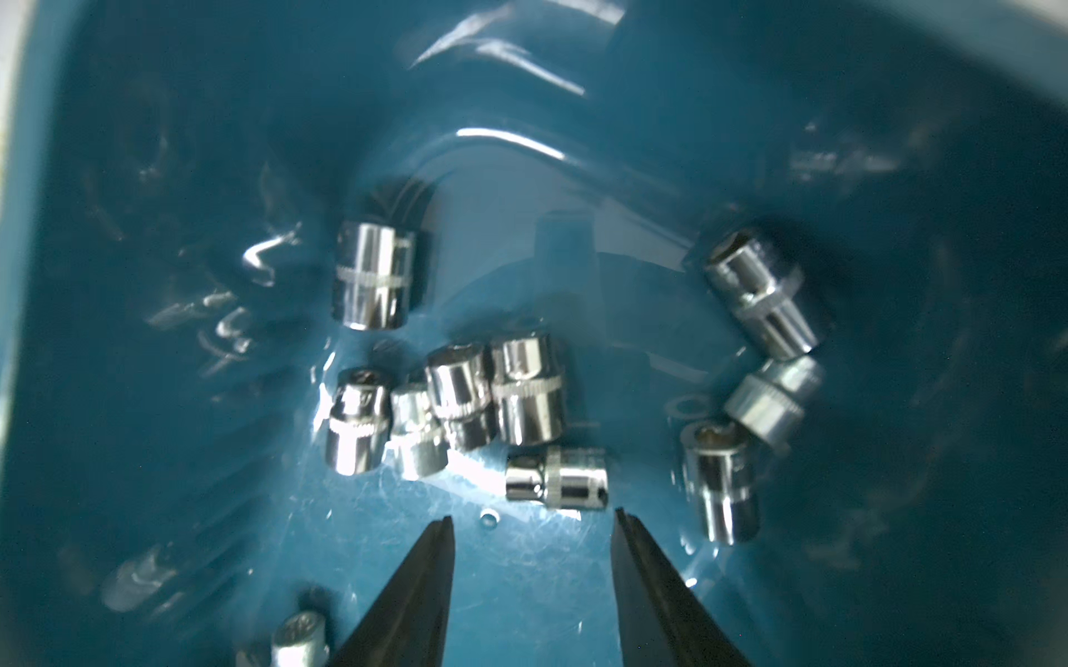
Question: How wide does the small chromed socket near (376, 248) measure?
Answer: 1.9 cm

